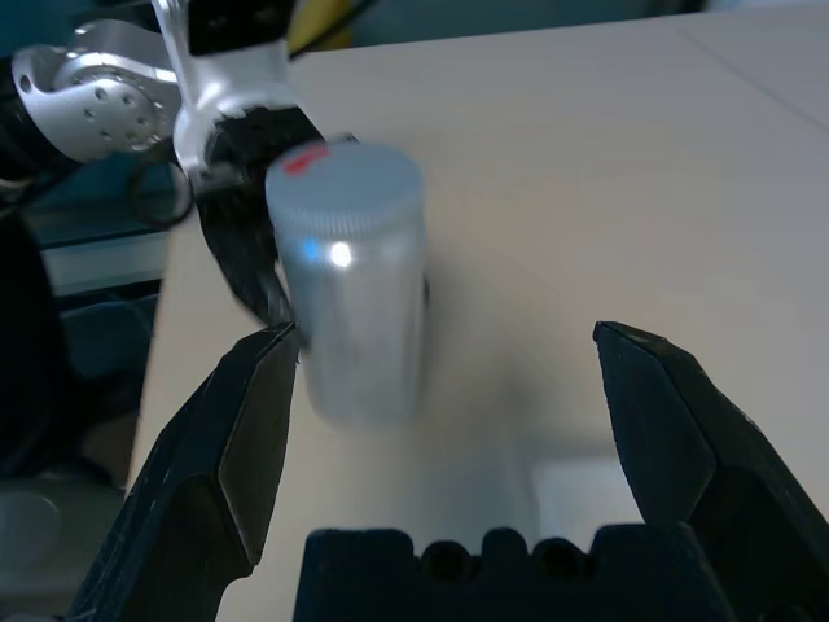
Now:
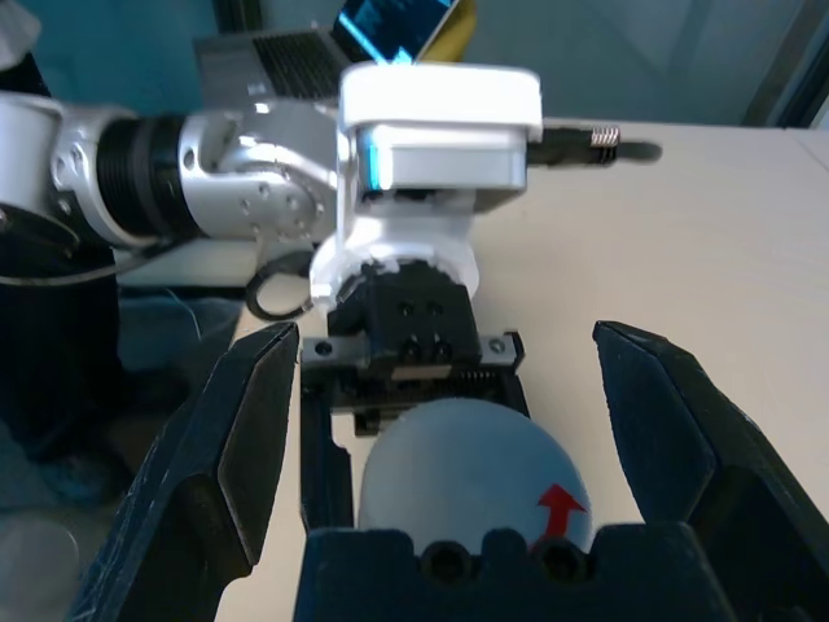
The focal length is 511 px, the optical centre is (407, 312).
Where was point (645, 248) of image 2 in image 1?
[537, 138]
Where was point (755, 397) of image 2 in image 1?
[639, 244]
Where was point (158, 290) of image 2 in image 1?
[100, 295]
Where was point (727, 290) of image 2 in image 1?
[612, 162]
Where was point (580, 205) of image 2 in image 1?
[474, 111]
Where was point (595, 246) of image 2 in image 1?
[490, 145]
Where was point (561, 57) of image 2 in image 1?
out of view
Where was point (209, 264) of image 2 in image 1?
[147, 259]
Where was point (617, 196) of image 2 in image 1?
[508, 98]
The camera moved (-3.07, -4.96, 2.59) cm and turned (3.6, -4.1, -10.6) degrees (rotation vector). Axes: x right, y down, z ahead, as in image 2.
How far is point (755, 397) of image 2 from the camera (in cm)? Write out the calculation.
Same point in image 1: (639, 244)
Lens distortion: small
With the camera's turn undone = (639, 244) rotated by (-3.6, 4.1, 10.6) degrees = (689, 323)
Parallax in y = 323 - 397 = -74 px
Pixels from centre = 323 - 312 = 11 px
Depth = (focal length * move down - pixels from centre * move ahead) / parallax = (511 * (-4.96) - 11 * 2.59) / (-74) = (-2534.56 - 28.49) / (-74) = -2563.05 / (-74) = 34.6 cm
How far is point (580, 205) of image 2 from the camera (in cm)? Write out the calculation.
Same point in image 1: (474, 111)
Lens distortion: small
With the camera's turn undone = (474, 111) rotated by (-3.6, 4.1, 10.6) degrees = (542, 163)
Parallax in y = 163 - 205 = -42 px
Pixels from centre = 163 - 312 = -149 px
Depth = (focal length * move down - pixels from centre * move ahead) / parallax = (511 * (-4.96) - (-149) * 2.59) / (-42) = (-2534.56 - (-385.91)) / (-42) = -2148.65 / (-42) = 51.2 cm
